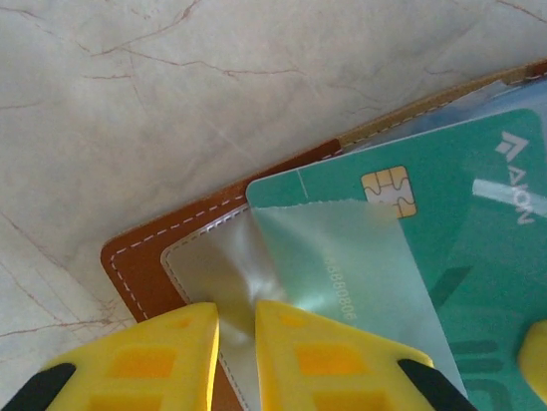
Sideways distance, fingertips to the teal-green card at (466,186)? No need to be exact. Use a full sentence. With respect to the gripper tips, the lateral displacement of the teal-green card at (466,186) is 2 inches to the right.
Along the hand's own axes, what displacement gets it to the brown leather at (132,255)? No need to be exact. Use a full sentence. I can touch the brown leather at (132,255) with my fingertips by moving 1 inch to the left, 1 inch up and 0 inches forward.
According to the camera on the gripper, do we move up or down to point at the teal-green card at (466,186)? Use a full sentence. Going by the hand-eye camera, the hand must shift toward the teal-green card at (466,186) up.
